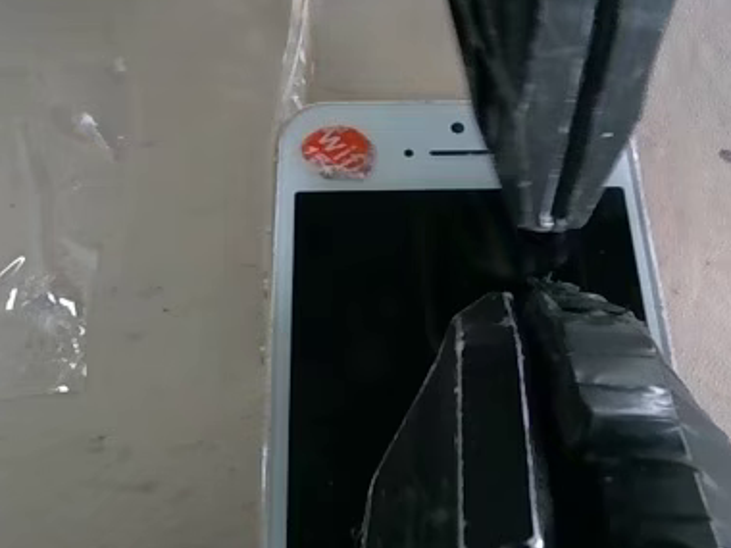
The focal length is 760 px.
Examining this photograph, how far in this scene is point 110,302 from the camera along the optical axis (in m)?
0.12

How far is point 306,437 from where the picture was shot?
106mm

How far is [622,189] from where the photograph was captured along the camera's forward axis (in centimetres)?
12.0

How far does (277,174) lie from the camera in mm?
119

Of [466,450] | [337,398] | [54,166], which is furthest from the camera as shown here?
[54,166]

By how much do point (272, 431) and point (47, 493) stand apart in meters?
0.04

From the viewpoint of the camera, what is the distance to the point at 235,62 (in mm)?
134

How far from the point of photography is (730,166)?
0.13 m

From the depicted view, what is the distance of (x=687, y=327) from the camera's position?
0.390 feet

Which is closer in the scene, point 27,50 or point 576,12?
point 576,12

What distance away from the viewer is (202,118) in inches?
5.18

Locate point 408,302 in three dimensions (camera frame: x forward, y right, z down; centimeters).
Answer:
(10.9, 0.6, 0.4)

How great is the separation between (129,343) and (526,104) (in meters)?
0.07

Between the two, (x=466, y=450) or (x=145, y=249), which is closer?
(x=466, y=450)

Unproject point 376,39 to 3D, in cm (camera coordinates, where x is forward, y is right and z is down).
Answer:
(13.4, 0.2, -4.2)

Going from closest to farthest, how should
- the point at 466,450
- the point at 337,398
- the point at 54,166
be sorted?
the point at 466,450 → the point at 337,398 → the point at 54,166

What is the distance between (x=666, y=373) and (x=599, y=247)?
52 millimetres

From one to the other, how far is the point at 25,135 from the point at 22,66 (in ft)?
0.04

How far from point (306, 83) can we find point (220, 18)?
0.068ft

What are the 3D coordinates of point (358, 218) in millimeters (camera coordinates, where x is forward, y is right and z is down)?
(114, -1, -8)

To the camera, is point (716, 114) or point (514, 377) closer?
point (514, 377)

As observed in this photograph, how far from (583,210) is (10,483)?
3.53 inches

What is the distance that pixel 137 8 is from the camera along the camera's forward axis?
0.451 ft
